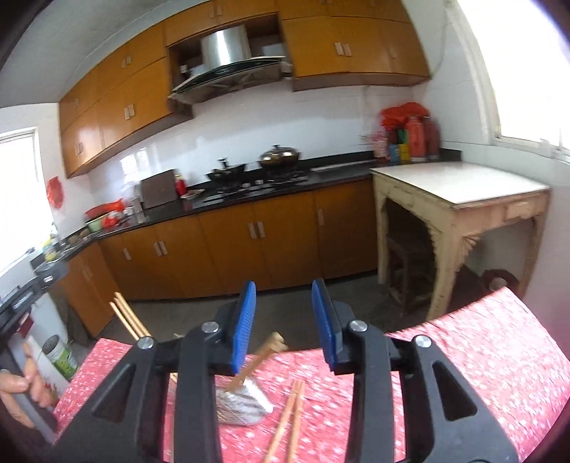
extra camera distance pixel column 179, row 145 compared to pixel column 360, row 306 (feet) = 1.4
3D dist pixel column 118, row 152 to pixel column 206, row 266 (feet) = 5.2
viewer distance to pixel column 242, row 88 (feet) = 4.9
camera-to-pixel column 407, row 98 distance (feet) = 4.9
viewer distance to pixel column 206, row 266 (feet) = 4.9
true distance pixel column 407, row 98 to pixel column 179, row 145 (feet) = 7.0
pixel column 118, row 152 camera depth (feet) = 5.5
